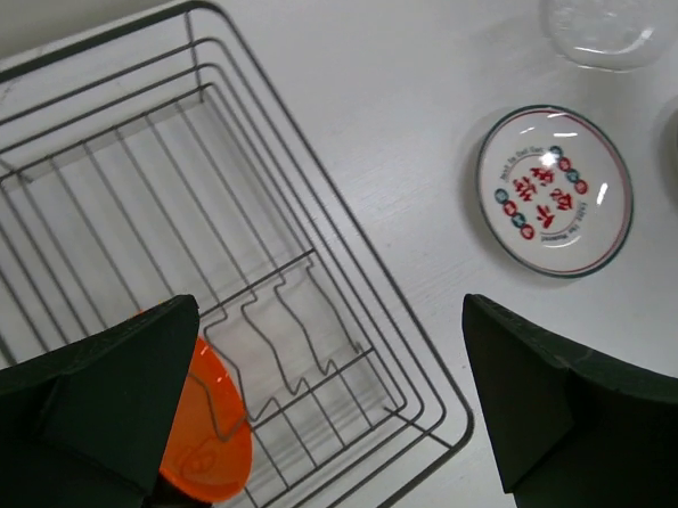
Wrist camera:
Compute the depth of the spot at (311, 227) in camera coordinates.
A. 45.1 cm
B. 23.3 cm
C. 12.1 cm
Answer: A
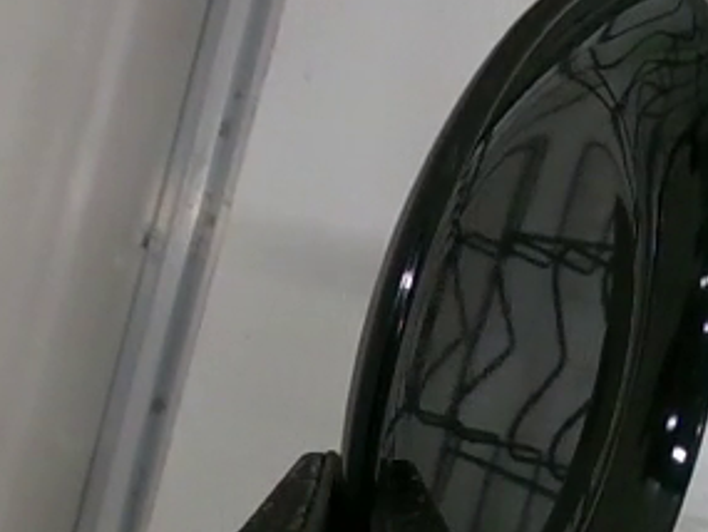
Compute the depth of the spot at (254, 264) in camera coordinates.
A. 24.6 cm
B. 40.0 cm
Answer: B
